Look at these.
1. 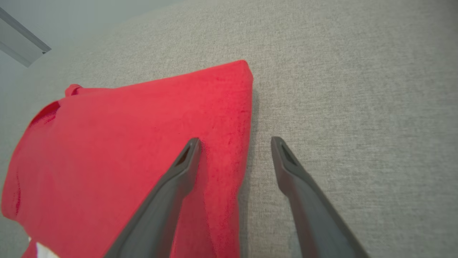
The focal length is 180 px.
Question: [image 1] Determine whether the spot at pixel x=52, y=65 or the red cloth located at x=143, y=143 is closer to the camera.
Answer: The red cloth located at x=143, y=143.

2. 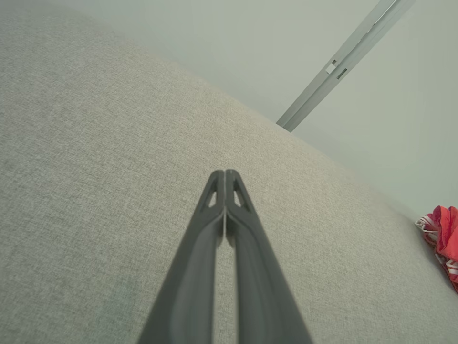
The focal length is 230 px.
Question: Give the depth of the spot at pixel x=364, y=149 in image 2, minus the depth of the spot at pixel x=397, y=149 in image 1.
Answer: 0.65 metres.

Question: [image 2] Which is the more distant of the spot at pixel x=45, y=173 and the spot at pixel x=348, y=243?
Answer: The spot at pixel x=348, y=243.

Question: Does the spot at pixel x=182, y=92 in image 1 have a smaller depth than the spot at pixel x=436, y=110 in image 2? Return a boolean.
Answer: True

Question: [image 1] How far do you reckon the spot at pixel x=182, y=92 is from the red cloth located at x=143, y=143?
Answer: 0.05 metres.

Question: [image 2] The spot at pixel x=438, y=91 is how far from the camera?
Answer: 0.62 metres.

